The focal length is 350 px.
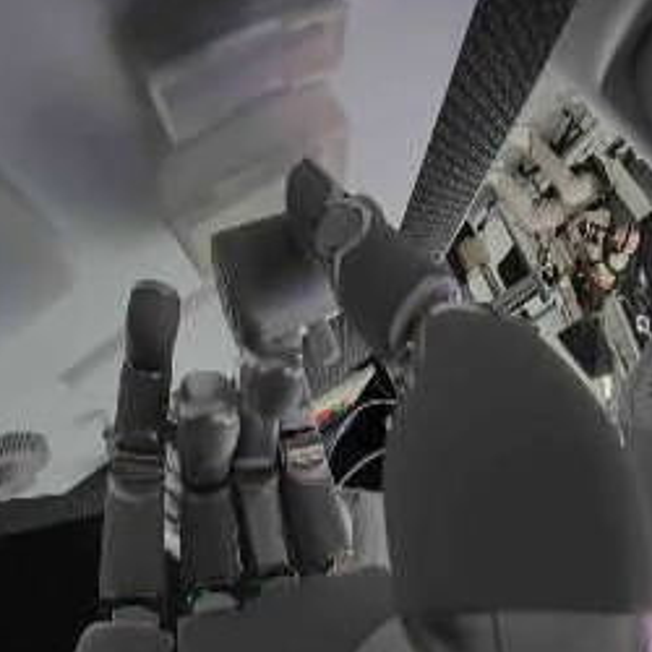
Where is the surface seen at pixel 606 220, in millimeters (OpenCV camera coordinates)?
(1846, -612, 1839)

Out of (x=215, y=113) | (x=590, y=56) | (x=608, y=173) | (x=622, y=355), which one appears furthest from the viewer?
(x=622, y=355)

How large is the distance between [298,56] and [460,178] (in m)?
0.201

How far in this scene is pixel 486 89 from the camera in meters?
0.173

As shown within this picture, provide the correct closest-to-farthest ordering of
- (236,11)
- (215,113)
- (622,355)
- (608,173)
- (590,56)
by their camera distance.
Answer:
1. (236,11)
2. (215,113)
3. (590,56)
4. (608,173)
5. (622,355)

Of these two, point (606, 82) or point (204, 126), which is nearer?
point (204, 126)

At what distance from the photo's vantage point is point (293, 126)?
112mm

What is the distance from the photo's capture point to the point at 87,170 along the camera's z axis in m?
0.094

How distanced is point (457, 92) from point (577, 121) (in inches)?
93.31

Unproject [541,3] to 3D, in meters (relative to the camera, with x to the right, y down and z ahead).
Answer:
(0.103, -0.133, 0.128)

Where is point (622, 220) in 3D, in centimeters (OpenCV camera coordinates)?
(193.4, -61.3, 177.2)

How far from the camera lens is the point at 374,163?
0.577 ft

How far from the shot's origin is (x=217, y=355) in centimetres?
25.6

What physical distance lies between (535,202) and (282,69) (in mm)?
2488

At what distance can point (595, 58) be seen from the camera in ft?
0.697

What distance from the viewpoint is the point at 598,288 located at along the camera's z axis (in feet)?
6.589

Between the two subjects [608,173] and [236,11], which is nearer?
[236,11]

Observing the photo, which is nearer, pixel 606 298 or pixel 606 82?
pixel 606 82

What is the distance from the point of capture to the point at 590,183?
1.736 meters

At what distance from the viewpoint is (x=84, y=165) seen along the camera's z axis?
92 millimetres

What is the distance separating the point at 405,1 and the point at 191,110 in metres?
0.079

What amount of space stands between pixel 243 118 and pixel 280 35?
0.027 meters

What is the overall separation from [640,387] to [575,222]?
239.4cm
